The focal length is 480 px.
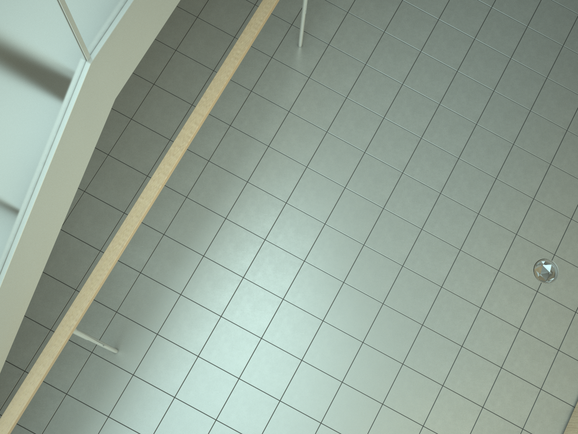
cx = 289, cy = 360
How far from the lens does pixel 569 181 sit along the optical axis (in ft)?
12.1

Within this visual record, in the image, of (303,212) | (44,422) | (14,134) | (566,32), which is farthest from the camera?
(566,32)

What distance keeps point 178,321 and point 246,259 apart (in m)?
0.65

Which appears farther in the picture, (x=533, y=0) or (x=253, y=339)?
(x=533, y=0)

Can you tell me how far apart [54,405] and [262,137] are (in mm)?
2422

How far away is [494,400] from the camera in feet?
11.2

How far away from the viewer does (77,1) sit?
5.29 feet

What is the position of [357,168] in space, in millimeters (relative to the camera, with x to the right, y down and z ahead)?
(508, -1431, 3578)

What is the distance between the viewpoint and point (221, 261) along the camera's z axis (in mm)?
3422

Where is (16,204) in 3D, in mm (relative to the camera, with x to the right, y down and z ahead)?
(-1042, -596, 1830)

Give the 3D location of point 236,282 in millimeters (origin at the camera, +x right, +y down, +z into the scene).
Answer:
(-375, -553, 3410)

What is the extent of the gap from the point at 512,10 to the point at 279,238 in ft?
8.81

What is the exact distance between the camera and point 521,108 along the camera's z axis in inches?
147

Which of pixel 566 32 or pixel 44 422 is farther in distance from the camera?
pixel 566 32

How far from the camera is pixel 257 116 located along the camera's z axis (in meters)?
3.58

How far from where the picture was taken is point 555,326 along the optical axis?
139 inches

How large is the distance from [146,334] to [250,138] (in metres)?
1.64

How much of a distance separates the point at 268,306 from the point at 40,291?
1574mm

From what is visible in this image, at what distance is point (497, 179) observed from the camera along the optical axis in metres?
3.64

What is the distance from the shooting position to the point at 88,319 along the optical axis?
3312 millimetres

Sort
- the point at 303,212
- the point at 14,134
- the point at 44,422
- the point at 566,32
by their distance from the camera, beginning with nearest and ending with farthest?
the point at 14,134 → the point at 44,422 → the point at 303,212 → the point at 566,32

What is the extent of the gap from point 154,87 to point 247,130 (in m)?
0.76
